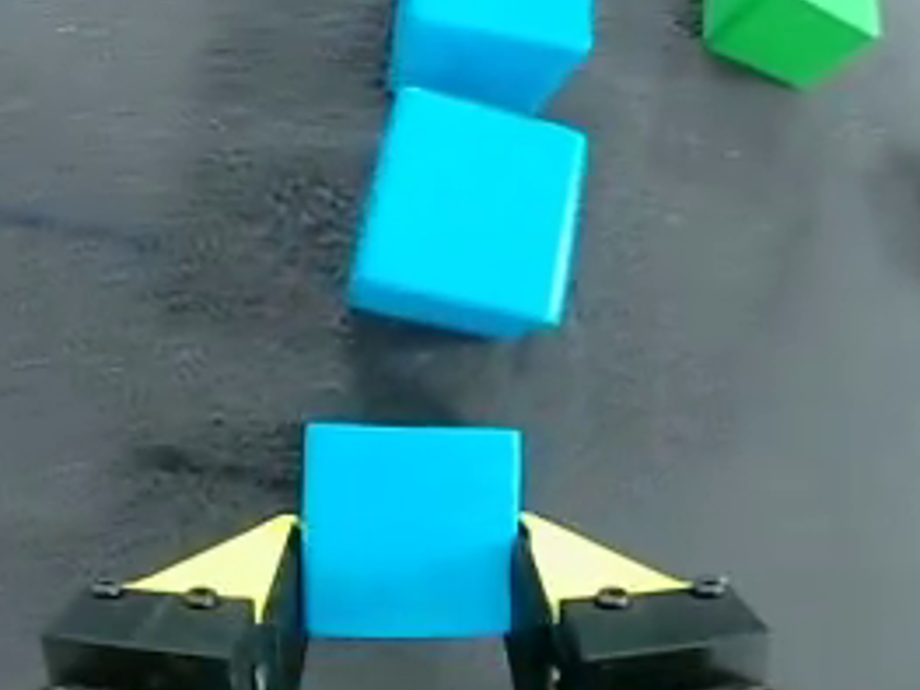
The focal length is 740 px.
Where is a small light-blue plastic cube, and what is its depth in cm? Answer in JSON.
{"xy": [477, 187], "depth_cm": 10.8}
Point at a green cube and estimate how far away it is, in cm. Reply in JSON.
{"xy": [795, 12], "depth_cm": 13.1}
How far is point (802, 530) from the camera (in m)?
0.134
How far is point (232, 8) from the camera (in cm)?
14.0
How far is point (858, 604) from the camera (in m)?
0.132
